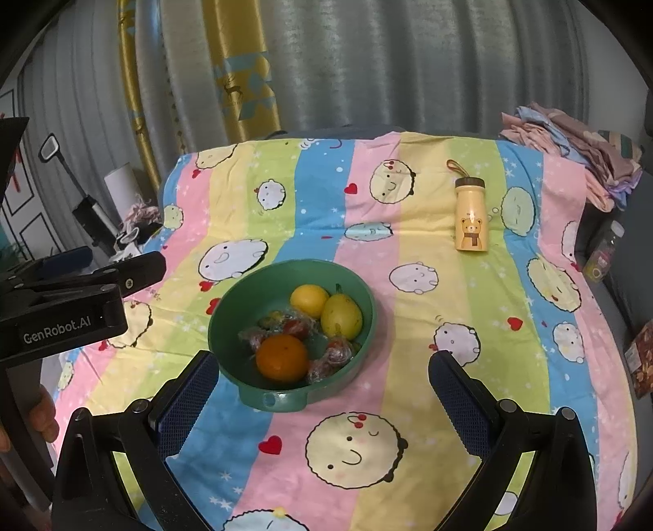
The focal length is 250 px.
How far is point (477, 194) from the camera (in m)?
0.389
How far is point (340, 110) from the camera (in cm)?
77.4
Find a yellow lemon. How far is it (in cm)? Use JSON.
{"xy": [309, 299], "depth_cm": 35.2}
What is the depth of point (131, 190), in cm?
91.6
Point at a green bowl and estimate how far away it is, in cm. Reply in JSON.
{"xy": [266, 290], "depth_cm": 37.7}
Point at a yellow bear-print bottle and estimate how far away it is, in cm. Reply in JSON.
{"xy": [472, 235], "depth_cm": 39.9}
